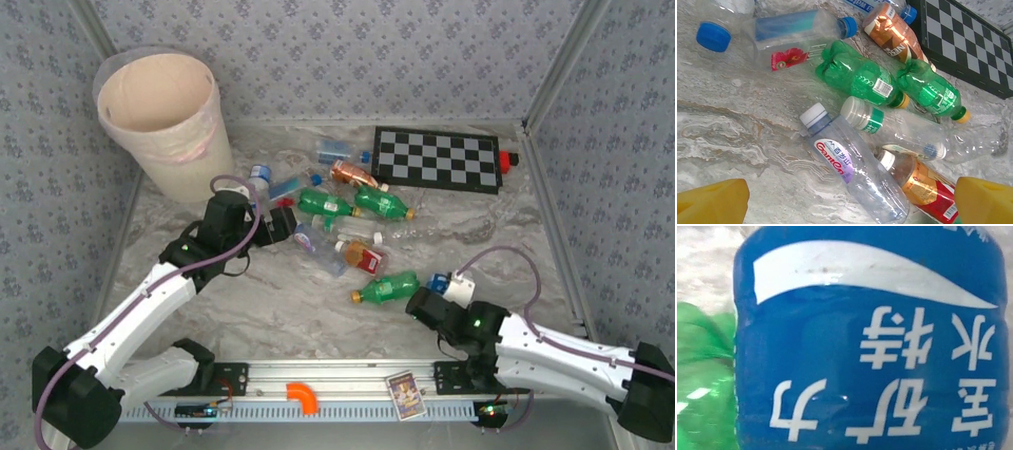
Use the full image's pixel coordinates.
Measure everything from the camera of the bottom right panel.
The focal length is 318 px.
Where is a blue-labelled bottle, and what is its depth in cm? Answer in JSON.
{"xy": [870, 348], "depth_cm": 5.8}
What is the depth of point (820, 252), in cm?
5.8
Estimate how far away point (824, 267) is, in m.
0.06
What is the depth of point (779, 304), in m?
0.06
